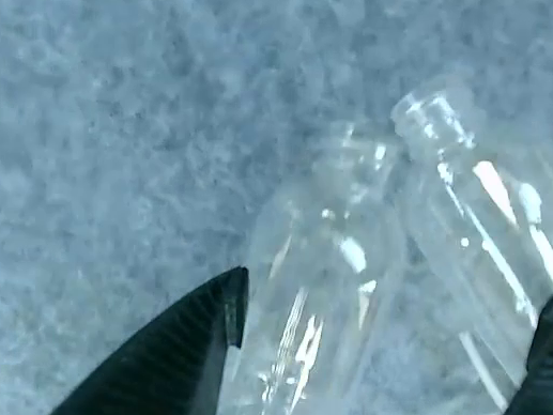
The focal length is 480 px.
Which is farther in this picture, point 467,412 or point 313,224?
point 467,412

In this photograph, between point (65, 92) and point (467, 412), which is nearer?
point (65, 92)

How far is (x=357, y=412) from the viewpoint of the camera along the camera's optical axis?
177 millimetres

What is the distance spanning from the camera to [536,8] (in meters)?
0.124

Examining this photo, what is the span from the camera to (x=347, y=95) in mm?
135

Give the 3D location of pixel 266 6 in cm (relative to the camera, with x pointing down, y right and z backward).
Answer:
(-5.3, -0.3, -12.7)

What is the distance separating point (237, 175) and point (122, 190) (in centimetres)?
3.6

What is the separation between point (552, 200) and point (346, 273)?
0.064 metres

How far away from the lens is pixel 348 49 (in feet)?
0.427

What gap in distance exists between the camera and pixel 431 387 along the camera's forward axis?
0.561 feet

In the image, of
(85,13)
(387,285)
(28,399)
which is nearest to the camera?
(85,13)

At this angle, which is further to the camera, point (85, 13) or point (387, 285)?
point (387, 285)

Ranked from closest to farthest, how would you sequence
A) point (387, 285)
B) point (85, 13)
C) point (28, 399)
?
point (85, 13) → point (387, 285) → point (28, 399)

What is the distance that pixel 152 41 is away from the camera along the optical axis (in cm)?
13.2

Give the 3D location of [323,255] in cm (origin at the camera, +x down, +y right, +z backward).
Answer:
(1.5, 1.5, -15.1)

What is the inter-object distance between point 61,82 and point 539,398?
0.456 ft

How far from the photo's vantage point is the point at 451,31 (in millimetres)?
127

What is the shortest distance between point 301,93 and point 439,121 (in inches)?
1.57

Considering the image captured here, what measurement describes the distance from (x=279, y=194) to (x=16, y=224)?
8.3 cm

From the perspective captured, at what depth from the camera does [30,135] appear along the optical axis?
143mm

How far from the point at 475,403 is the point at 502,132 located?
0.099 m

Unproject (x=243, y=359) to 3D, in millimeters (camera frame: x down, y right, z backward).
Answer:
(53, -11, -169)

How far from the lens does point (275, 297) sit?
15.8 cm
